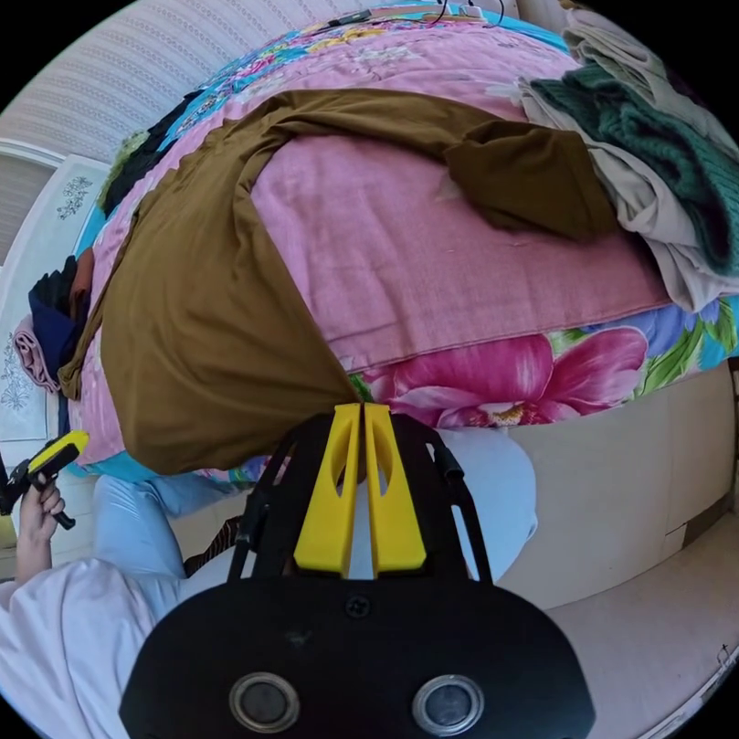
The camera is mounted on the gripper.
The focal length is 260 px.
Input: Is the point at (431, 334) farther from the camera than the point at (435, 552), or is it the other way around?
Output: The point at (431, 334)
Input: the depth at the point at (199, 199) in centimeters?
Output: 22.9 cm
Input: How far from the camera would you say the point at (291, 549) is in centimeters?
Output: 5.3 cm
